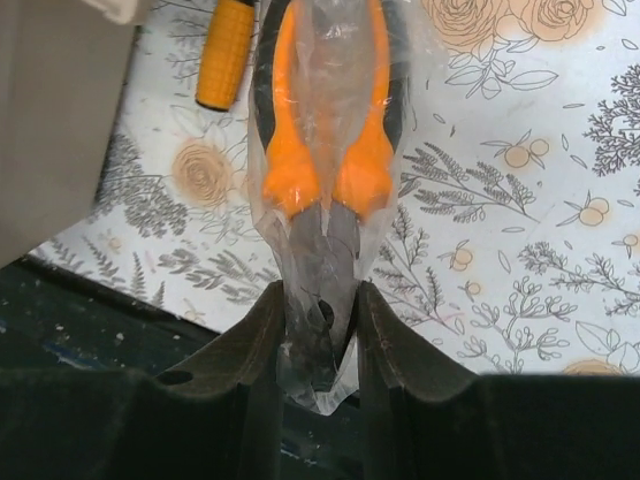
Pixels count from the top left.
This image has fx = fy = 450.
| direct distance the surface at 218,53–the surface at 197,322 | 18 centimetres |
| measured distance the surface at 206,288 to the surface at 17,397 | 28 centimetres |
| the surface at 569,302 depth from viewpoint | 24 centimetres |
| camera depth of the surface at 338,359 | 13 centimetres |
| the surface at 218,53 distance to camera | 23 centimetres |
| the surface at 114,242 depth value | 32 centimetres |
| sensor-to-surface at 206,288 distance | 31 centimetres |
| the surface at 197,322 vs the surface at 17,397 nearer | The surface at 17,397 |
